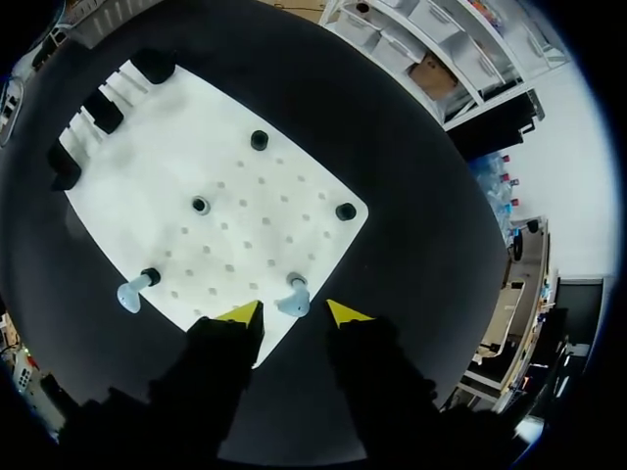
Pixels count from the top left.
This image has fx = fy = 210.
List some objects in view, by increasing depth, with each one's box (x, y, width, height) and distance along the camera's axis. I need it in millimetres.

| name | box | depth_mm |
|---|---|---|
| light blue plastic peg | [117, 268, 44, 45] | 101 |
| light blue plastic peg | [276, 273, 35, 44] | 107 |
| white perforated board | [60, 63, 308, 302] | 126 |

